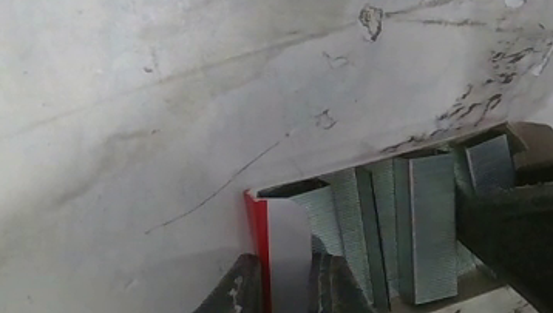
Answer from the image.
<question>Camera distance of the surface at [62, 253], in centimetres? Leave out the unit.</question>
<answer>14.0</answer>
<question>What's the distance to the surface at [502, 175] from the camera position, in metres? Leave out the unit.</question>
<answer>0.163</answer>
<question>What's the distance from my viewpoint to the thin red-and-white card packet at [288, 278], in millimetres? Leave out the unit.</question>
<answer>152</answer>
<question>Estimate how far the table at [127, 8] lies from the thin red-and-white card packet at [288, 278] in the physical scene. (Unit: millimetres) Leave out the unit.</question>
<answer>67</answer>
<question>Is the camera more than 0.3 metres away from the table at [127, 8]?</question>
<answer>no</answer>
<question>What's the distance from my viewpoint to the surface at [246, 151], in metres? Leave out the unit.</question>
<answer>0.150</answer>
